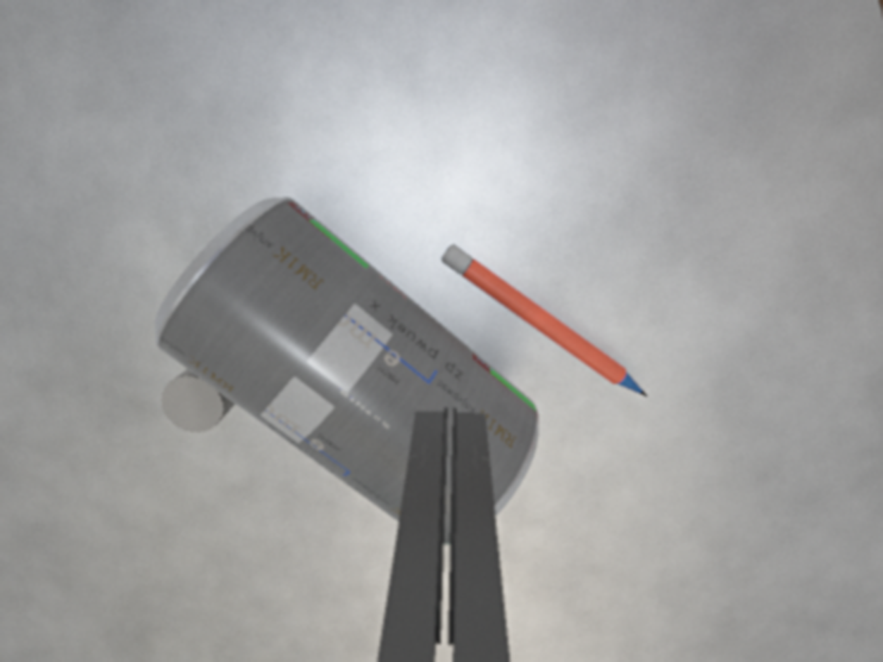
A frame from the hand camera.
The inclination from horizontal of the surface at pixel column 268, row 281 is 31 degrees.
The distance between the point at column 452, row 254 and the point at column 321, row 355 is 7.1 cm.
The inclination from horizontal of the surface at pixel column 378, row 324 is 51 degrees.
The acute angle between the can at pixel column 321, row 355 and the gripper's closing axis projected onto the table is 40 degrees.
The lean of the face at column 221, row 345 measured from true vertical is 80 degrees.
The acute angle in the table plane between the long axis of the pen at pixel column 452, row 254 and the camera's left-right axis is 36 degrees.
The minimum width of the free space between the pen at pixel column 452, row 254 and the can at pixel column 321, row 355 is 2.1 cm.
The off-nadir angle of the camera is 17 degrees.
